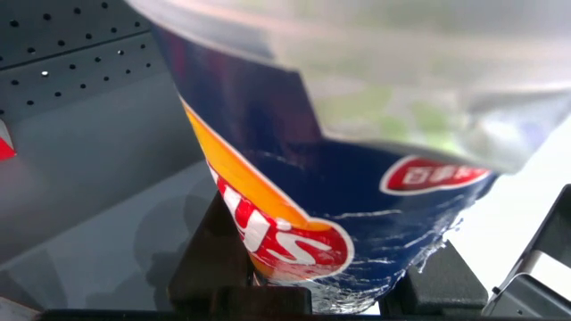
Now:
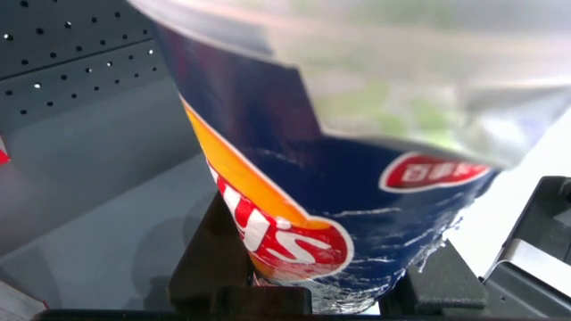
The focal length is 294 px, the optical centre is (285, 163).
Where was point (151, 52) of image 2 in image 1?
hidden
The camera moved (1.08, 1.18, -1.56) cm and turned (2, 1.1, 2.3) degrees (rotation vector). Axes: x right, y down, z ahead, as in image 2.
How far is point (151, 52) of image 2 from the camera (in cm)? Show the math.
Same point in image 1: hidden, so can't triangulate
Estimated depth ≈ 33.6 cm
